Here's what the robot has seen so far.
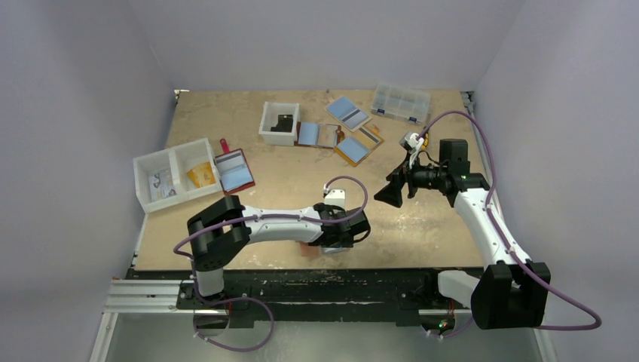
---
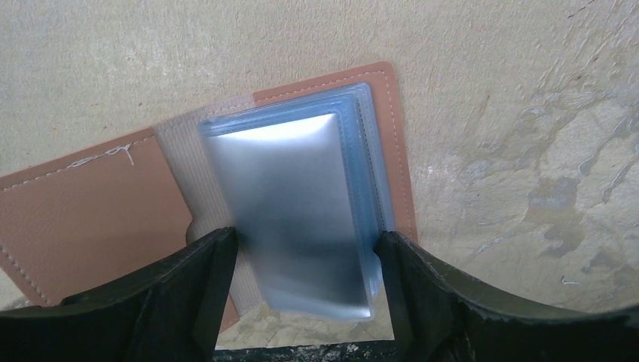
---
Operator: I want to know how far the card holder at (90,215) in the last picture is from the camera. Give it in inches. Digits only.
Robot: 5.7
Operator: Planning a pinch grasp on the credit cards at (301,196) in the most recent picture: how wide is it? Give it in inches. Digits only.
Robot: 2.9
